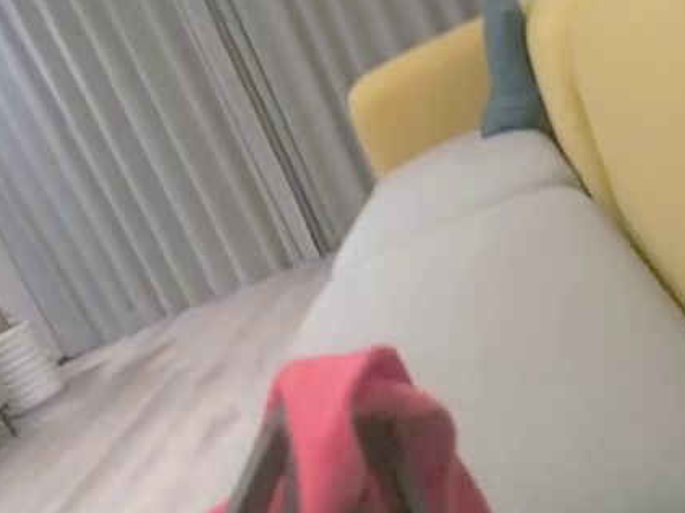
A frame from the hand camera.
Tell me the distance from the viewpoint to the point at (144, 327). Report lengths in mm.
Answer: About 4186 mm.
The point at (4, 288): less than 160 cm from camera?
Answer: Nope.
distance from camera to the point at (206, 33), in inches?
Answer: About 148.2 in.
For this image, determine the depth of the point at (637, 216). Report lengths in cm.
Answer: About 119.1 cm.
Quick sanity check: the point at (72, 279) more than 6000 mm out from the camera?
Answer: Nope.
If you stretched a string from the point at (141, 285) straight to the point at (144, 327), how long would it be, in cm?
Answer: About 22.8 cm.
